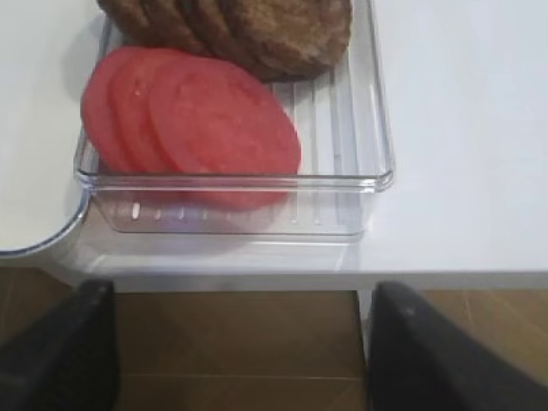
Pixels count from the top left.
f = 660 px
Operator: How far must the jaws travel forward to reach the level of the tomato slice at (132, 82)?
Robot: 184 millimetres
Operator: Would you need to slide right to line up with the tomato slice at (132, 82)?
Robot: no
